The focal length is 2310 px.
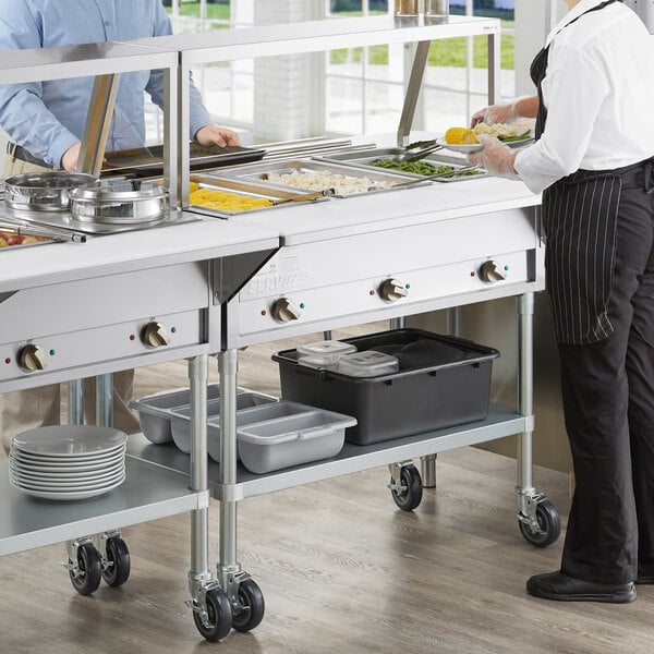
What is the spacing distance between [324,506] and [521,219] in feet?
4.20

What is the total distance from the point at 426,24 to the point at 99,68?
152 centimetres

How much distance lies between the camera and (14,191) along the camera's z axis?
17.0 ft

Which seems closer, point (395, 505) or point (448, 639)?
point (448, 639)

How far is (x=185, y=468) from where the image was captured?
5.55m

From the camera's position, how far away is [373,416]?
5778 mm

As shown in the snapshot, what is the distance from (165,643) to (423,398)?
1.03 metres

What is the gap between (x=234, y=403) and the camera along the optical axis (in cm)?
517

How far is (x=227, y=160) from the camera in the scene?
20.5 ft

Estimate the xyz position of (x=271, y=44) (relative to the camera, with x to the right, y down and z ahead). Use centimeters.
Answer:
(-13, -68, 551)

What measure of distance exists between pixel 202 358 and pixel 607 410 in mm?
1061

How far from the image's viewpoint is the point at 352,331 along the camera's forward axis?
9.87 metres

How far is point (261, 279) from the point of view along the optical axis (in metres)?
5.15

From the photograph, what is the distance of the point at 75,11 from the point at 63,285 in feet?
7.25

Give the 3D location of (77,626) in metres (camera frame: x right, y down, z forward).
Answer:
(-0.59, 0.71, 5.48)

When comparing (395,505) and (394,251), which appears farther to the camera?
(395,505)

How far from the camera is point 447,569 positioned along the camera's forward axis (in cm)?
603

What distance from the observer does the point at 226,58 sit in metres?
5.29

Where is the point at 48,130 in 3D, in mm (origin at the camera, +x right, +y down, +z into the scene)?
(-764, -540, 6334)

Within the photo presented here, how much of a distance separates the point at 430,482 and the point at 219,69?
816cm
